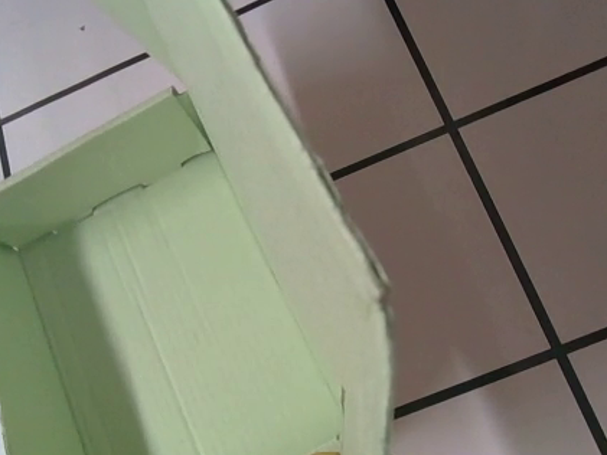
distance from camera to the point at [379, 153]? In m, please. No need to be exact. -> Approx. 0.24m.
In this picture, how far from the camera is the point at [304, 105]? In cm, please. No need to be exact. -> Approx. 26cm.
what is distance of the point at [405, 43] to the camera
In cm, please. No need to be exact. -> Approx. 26cm.
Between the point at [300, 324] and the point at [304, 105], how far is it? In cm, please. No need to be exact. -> Approx. 10cm.
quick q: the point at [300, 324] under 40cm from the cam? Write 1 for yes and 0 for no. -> 1
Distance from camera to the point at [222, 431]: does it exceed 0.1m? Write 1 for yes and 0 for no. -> 1
